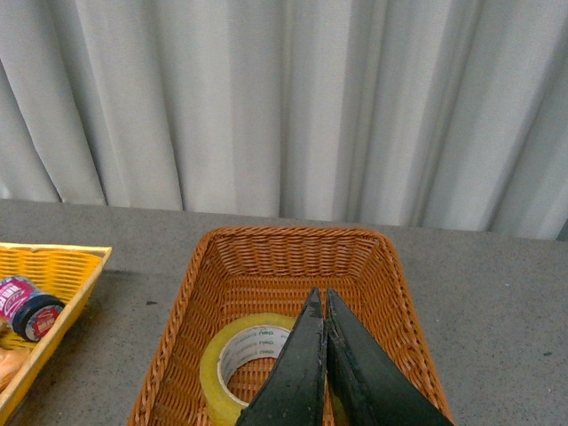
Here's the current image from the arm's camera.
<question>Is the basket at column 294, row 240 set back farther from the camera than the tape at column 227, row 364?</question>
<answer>yes</answer>
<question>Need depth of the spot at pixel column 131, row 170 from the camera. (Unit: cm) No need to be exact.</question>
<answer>Estimated at 58 centimetres.</answer>
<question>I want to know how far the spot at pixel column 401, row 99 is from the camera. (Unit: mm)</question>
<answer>It's 512 millimetres away.</answer>
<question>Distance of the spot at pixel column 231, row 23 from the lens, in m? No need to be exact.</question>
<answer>That's 0.44 metres.</answer>
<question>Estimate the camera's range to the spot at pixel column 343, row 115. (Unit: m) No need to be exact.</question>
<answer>Around 0.51 metres.</answer>
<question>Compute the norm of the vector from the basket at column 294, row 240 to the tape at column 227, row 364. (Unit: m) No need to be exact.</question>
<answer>approx 0.18 metres</answer>
